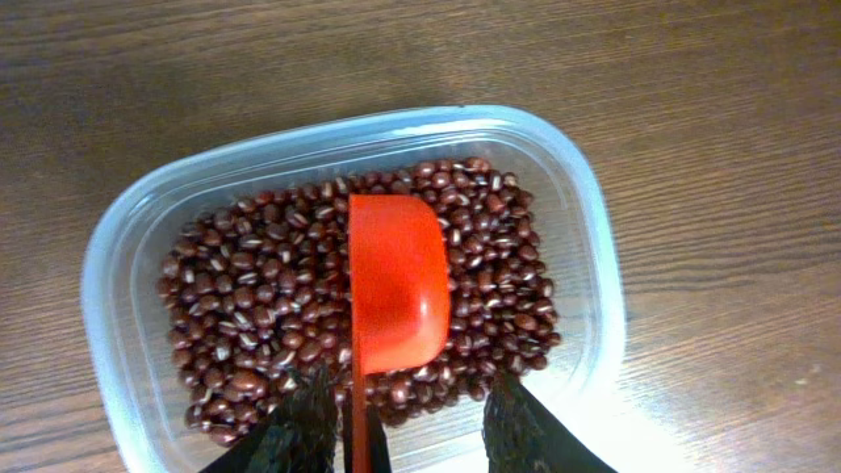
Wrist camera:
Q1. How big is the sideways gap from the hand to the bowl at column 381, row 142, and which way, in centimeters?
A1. left 1.2 centimeters

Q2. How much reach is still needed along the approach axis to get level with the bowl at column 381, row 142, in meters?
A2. approx. 0.065 meters

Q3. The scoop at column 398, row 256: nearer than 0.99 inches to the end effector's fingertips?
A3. no

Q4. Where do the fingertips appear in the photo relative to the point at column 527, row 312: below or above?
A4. below

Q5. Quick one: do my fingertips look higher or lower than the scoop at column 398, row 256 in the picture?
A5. lower

